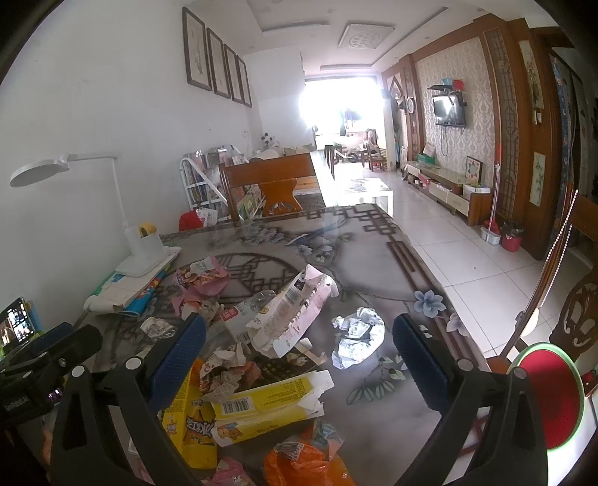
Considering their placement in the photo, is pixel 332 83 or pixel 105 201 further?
pixel 332 83

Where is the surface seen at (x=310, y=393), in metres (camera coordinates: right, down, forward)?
(0.011, 0.139, 0.195)

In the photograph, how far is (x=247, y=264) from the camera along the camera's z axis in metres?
0.524

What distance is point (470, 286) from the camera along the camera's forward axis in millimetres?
1273

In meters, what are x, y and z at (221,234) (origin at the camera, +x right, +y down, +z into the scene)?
(-0.255, -0.059, 0.720)

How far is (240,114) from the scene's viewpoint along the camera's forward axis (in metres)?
2.275

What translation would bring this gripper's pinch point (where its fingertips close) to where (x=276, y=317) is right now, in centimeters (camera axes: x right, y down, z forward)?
(-3.0, 4.4, 14.7)

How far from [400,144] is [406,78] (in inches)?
60.28

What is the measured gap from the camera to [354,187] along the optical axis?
7.494 feet

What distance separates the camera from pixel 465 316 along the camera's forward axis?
1078 mm

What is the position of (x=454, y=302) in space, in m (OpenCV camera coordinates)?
(0.987, 0.319, 1.200)

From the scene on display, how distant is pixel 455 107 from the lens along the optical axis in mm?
2019

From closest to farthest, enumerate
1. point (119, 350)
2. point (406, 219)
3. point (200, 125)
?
point (119, 350)
point (200, 125)
point (406, 219)

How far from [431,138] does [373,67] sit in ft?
7.411

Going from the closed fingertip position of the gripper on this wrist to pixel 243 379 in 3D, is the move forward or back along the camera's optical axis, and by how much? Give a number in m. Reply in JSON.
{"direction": "forward", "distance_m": 0.095}

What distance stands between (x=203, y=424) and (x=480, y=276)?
73.03 inches

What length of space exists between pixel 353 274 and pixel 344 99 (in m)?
5.172

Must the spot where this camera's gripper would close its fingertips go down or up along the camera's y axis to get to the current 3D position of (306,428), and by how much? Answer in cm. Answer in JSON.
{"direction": "down", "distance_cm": 14.1}

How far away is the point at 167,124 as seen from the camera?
928mm

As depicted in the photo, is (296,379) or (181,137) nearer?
(296,379)

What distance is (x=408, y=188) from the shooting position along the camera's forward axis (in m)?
3.293

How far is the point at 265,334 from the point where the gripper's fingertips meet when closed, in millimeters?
142

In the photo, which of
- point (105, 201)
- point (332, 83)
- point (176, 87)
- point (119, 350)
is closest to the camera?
point (119, 350)

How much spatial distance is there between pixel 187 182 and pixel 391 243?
107.8 cm

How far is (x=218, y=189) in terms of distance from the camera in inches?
46.70

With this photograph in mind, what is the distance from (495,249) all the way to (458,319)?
6.608ft

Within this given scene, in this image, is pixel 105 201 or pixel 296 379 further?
pixel 105 201
